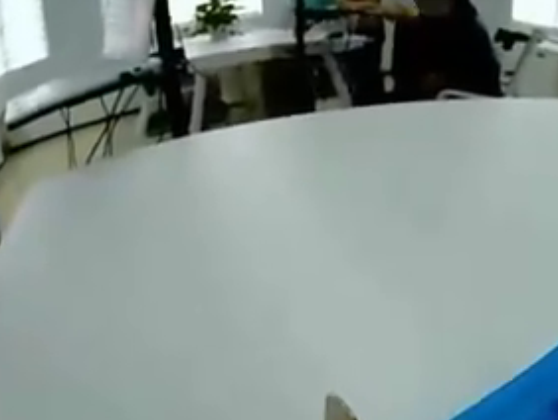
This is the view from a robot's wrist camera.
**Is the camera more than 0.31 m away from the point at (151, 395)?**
No

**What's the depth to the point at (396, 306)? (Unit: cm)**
Roughly 26.0 cm

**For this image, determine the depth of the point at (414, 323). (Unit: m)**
Roughly 0.243 m

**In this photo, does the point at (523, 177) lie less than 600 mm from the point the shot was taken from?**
Yes

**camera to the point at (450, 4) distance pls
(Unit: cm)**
Roughly 151.7 cm

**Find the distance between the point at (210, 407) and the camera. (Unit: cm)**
Roughly 20.4 cm

